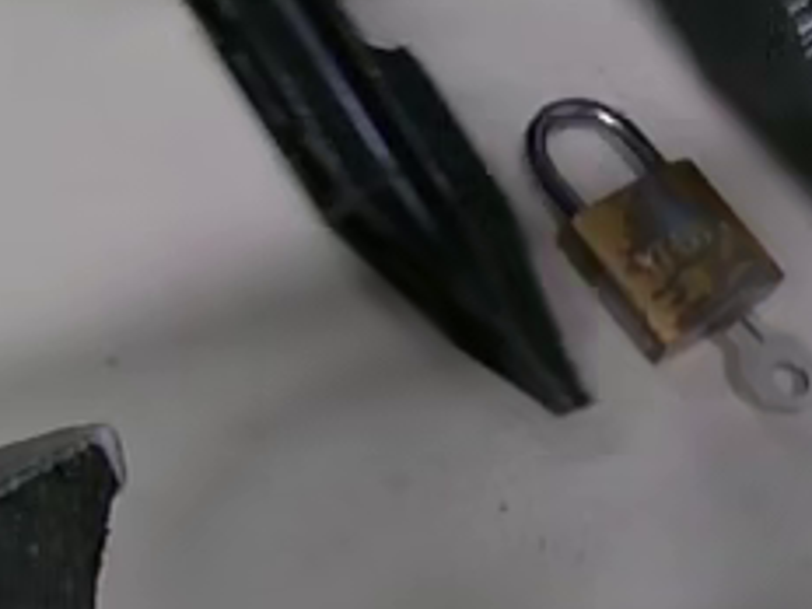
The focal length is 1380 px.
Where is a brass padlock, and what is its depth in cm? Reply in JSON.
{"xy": [670, 257], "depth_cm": 19.5}
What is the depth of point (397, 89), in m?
0.179
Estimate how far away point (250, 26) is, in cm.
17.7
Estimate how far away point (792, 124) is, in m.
0.205
